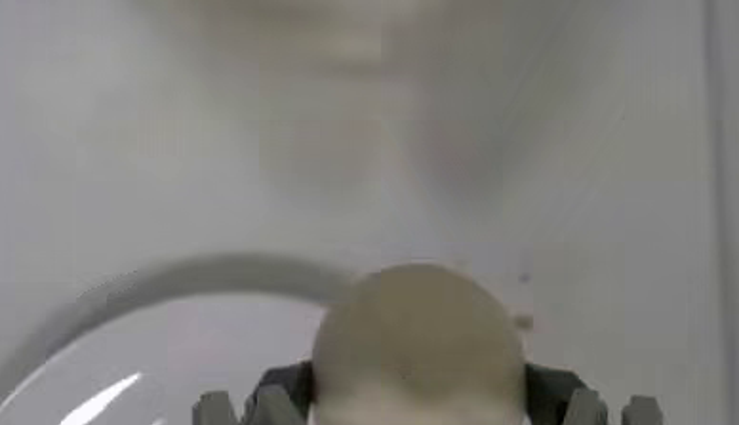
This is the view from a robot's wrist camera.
**At what distance from the camera does pixel (311, 193) appear?
1: 25.3 cm
2: 41.8 cm**
2: 41.8 cm

**How distant is pixel (311, 193) from the baozi @ (414, 347)?
1: 48.2 cm
2: 10.0 cm
3: 21.9 cm**
3: 21.9 cm

**Would you say pixel (463, 25) is behind the baozi @ (414, 347), depth-wise, from the camera's view?
1: Yes
2: No**
1: Yes

